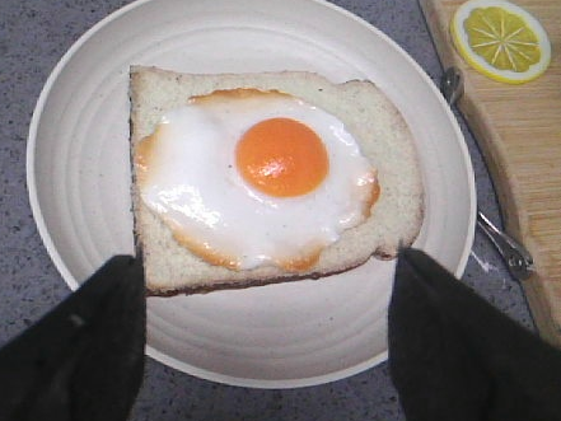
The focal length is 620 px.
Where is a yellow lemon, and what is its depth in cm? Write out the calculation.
Pixel: (498, 37)
Edges: (454, 16), (548, 63)
Size in pixels = √((548 - 454)² + (63 - 16)²) = 105 px
Physical size ≈ 5.9 cm
Distance from the camera = focal length · physical size / size in pixels = 620 · 5.9 / 105 = 34.8 cm
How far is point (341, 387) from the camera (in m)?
0.260
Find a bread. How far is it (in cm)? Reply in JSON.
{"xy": [158, 90], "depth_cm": 28.8}
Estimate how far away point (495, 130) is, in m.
0.326
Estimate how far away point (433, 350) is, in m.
0.094
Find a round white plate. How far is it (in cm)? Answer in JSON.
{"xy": [311, 332], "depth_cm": 26.1}
